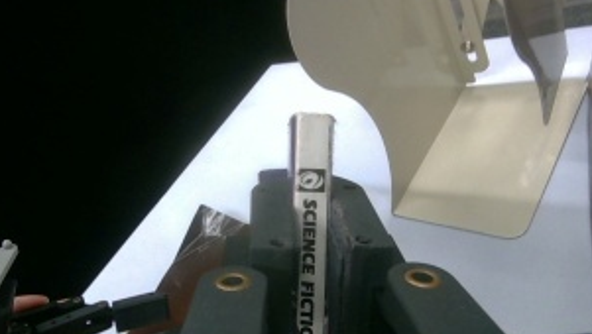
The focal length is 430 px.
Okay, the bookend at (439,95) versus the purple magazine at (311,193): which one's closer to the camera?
the purple magazine

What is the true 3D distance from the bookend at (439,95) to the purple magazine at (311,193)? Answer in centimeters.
~27.2cm

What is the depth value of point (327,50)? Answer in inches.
~9.8in

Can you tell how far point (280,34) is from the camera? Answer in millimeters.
~1553mm

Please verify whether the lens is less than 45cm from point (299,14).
yep

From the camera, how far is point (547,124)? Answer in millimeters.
~290mm

